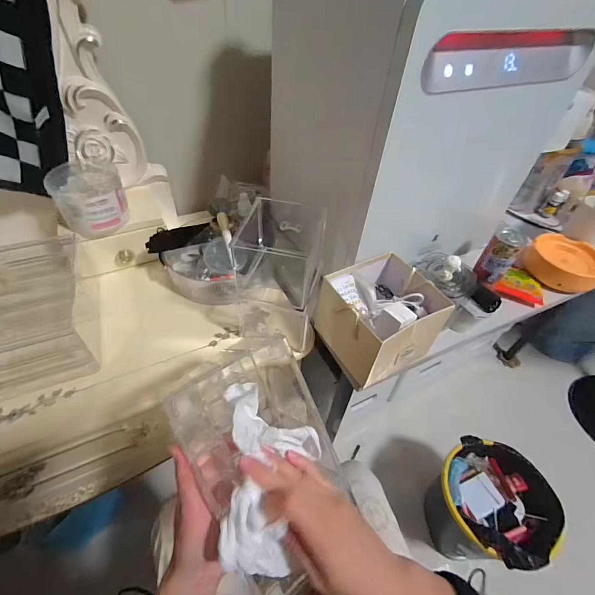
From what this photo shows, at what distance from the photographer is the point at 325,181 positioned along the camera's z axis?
0.504 meters

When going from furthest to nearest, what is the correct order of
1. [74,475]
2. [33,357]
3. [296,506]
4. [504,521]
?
[504,521] → [74,475] → [33,357] → [296,506]

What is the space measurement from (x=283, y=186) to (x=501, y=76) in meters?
0.335

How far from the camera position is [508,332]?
1350 mm

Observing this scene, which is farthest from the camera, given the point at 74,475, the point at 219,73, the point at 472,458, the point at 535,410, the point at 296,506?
the point at 535,410

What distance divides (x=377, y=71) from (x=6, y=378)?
65.6 centimetres

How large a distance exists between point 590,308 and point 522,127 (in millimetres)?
1121

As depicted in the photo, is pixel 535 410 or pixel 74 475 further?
pixel 535 410

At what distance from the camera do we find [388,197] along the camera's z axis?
596 mm

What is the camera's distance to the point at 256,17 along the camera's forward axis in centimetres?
63.2

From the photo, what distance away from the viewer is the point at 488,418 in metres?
1.461

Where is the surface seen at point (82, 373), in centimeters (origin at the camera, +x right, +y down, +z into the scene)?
(-32.5, 11.4, 48.3)

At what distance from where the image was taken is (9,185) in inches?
20.95

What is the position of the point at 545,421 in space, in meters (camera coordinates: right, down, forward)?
(1.024, 0.513, 1.381)

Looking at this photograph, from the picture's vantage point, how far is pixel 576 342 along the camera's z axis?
4.439 feet

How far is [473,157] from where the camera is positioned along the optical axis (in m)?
0.540

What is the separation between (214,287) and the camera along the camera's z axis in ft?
1.900

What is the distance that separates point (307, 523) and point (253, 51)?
0.797 meters

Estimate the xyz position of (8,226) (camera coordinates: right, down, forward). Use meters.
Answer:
(-0.539, -0.132, 0.599)

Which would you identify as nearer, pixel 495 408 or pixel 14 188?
pixel 14 188

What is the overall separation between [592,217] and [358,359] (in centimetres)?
62.0

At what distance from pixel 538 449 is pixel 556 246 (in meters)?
1.093

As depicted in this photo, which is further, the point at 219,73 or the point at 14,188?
the point at 219,73
